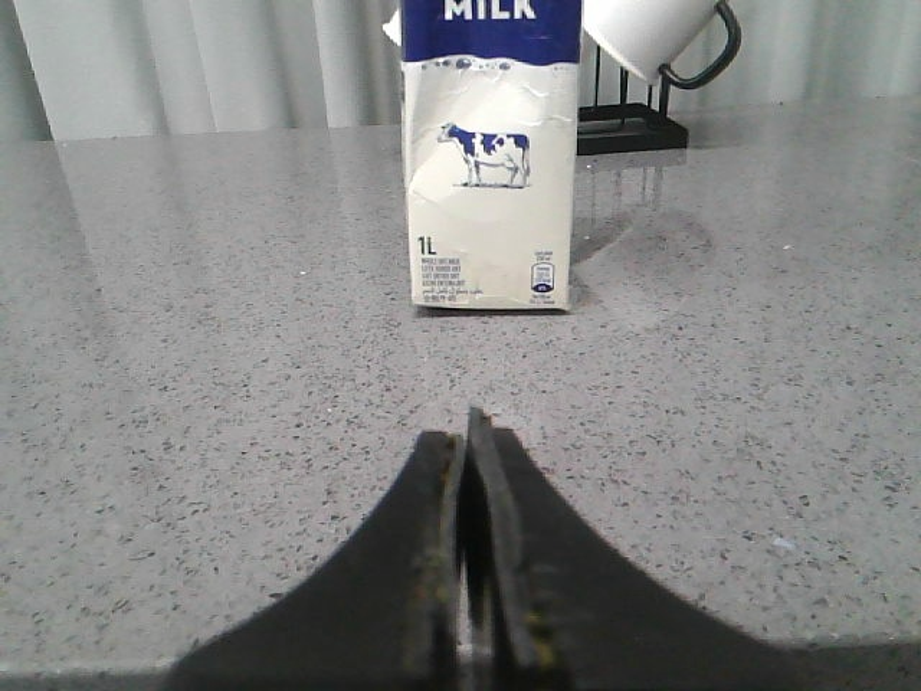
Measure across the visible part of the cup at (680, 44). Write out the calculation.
Real span ≈ 10.6 cm
Edges: (597, 44), (740, 44)
Span in pixels = 740 - 597 = 143 px
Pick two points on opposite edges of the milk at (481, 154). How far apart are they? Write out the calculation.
Real span ≈ 7.2 cm
Edges: (405, 154), (574, 154)
Span in pixels = 574 - 405 = 169 px
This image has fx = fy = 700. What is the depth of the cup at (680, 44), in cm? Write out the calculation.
Depth = focal length * real span / span in pixels = 700 * 10.6 / 143 = 51.9 cm
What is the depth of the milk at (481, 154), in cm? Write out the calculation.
Depth = focal length * real span / span in pixels = 700 * 7.2 / 169 = 29.8 cm
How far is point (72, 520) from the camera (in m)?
0.222
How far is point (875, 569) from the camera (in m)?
0.189
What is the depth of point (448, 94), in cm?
29.1
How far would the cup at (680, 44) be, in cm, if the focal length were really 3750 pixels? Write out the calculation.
Depth = focal length * real span / span in pixels = 3750 * 10.6 / 143 = 278.0 cm
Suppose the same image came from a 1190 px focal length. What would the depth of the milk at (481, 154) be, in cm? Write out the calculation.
Depth = focal length * real span / span in pixels = 1190 * 7.2 / 169 = 50.7 cm
